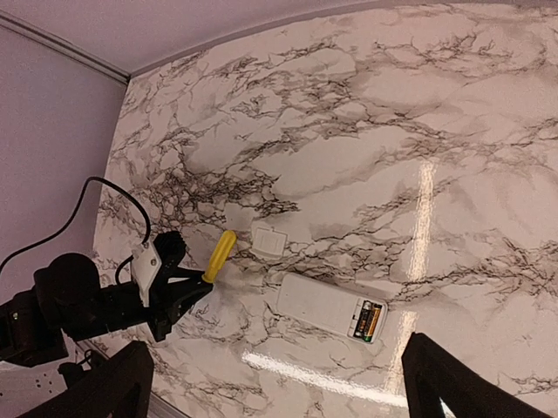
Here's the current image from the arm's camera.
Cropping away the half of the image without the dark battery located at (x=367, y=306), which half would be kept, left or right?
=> right
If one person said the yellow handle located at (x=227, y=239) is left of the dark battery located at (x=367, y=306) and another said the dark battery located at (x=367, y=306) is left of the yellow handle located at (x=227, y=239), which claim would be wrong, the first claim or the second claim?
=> the second claim
